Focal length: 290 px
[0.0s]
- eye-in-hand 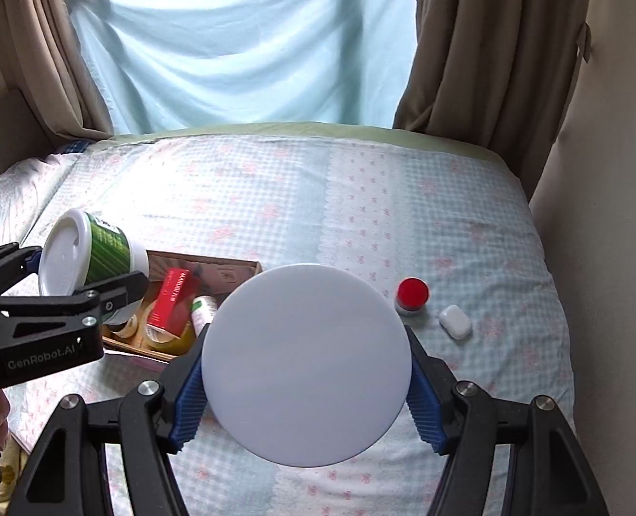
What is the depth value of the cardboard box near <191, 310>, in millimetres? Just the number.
440
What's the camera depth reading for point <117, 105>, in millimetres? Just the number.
979
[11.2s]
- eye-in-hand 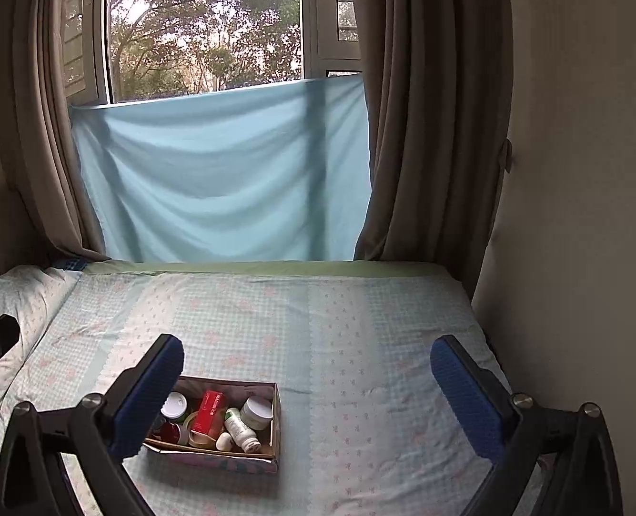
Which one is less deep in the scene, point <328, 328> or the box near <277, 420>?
box near <277, 420>
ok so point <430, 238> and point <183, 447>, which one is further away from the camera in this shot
point <430, 238>
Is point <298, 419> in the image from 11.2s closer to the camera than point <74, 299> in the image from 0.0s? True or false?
false
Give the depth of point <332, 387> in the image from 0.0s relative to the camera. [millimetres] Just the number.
80
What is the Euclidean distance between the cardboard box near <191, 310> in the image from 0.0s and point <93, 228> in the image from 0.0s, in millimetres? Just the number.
328
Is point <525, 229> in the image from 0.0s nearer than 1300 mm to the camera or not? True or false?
true
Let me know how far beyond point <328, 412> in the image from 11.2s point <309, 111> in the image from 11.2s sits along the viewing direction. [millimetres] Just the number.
350
